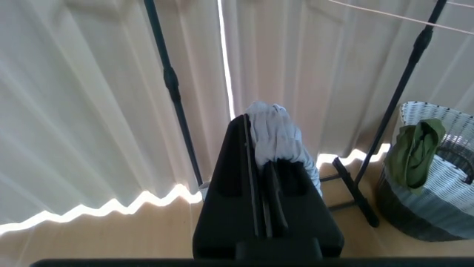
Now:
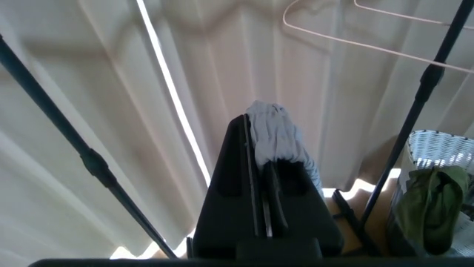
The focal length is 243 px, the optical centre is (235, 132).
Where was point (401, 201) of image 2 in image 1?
[391, 153]
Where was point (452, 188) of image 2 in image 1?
[431, 137]
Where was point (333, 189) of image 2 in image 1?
[334, 156]
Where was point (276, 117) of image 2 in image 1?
on the gripper
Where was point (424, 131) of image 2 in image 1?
[415, 102]
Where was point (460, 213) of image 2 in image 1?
[435, 154]
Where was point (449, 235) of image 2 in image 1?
[425, 172]
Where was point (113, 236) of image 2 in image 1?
[145, 174]
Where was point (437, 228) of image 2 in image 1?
[417, 167]
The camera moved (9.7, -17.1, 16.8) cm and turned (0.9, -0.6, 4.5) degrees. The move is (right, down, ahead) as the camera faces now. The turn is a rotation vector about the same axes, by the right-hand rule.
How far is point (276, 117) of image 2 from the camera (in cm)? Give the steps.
Match in image 1: it moves with the camera, so can't triangulate
Estimated depth ~ 11.6 cm
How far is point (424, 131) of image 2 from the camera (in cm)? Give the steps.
Match in image 1: (415, 102)
Lens distortion: small
Corrected for the turn = (415, 102) rotated by (-0.9, 0.6, -4.5) degrees = (416, 91)
Parallax in y = 91 - 131 = -40 px
Pixels from centre = 91 - 132 = -41 px
Depth = (focal length * move down - pixels from centre * move ahead) / parallax = (243 * (-17.1) - (-41) * 16.8) / (-40) = (-4155.3 - (-688.8)) / (-40) = -3466.5 / (-40) = 86.7 cm
